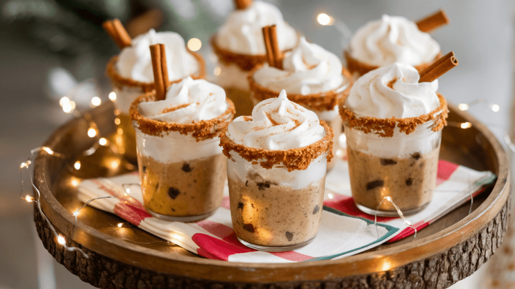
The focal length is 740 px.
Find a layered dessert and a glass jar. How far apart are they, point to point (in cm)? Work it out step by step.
Layered dessert: at (277, 173), depth ≈ 47.6 cm
Glass jar: at (180, 165), depth ≈ 52.2 cm
Difference across the image ≈ 6.7 cm
Depth difference = 52.2 − 47.6 = 4.6 cm
Distance = √(difference across the image² + depth difference²) = √(6.7² + 4.6²) = 8.1 cm
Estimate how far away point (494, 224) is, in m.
0.523
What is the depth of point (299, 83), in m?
0.579
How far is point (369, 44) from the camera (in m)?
0.662
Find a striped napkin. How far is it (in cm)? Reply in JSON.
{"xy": [330, 234], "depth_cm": 52.3}
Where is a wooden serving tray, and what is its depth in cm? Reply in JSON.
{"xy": [189, 269], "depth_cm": 46.8}
